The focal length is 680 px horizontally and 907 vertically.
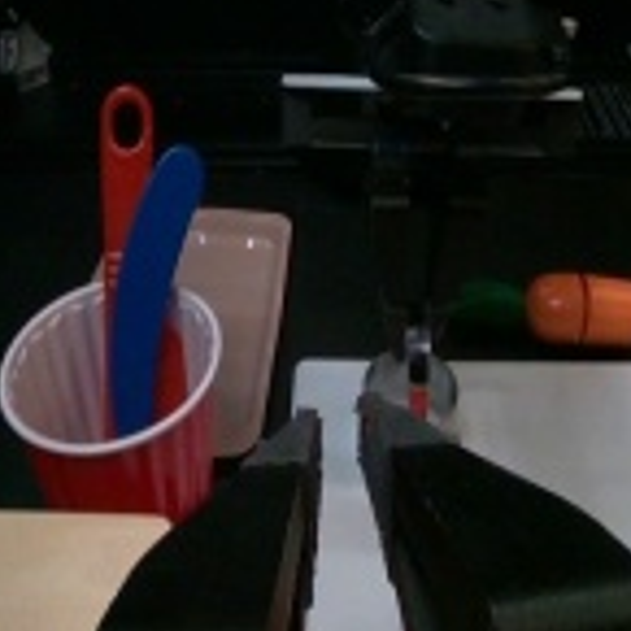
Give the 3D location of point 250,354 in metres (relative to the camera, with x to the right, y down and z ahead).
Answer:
(-0.043, 0.020, 0.455)

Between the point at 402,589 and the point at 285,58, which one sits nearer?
the point at 402,589

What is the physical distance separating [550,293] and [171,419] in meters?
0.290

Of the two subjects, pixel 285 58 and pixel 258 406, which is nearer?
pixel 258 406

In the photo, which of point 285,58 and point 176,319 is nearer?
point 176,319

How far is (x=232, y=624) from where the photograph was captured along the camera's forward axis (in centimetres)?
7.4

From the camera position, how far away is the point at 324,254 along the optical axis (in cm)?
53.5

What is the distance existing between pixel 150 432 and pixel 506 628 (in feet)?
0.675

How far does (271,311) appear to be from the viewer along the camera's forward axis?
1.555ft

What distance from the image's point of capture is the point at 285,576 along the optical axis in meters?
0.090

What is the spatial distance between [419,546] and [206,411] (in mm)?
190

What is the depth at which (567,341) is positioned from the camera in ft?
1.514

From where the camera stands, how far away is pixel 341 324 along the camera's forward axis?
483 millimetres

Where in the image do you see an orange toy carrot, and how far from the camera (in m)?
(585, 306), 0.451 m

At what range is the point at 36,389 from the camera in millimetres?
296

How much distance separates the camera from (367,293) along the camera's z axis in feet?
1.656

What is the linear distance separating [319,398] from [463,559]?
351mm

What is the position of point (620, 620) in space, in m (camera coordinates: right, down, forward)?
(0.033, 0.024, 0.071)
